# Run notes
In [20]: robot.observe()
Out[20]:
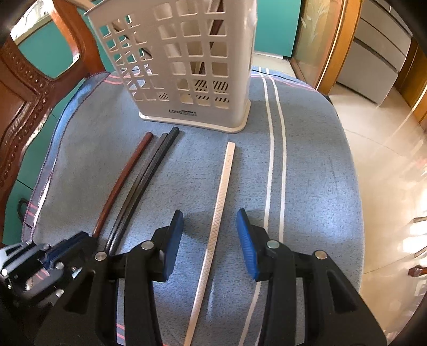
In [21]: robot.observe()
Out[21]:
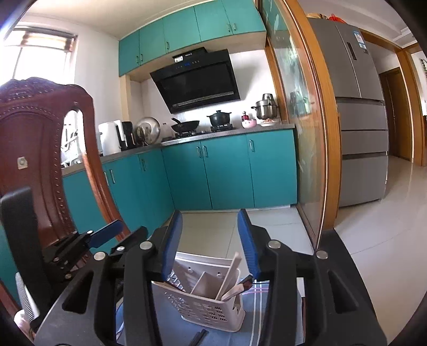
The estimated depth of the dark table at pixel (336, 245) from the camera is 781 millimeters.
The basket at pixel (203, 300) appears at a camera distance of 180 millimeters.
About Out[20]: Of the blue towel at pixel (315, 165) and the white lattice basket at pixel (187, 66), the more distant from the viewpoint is the blue towel.
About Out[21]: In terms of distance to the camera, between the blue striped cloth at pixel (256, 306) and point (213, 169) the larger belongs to point (213, 169).
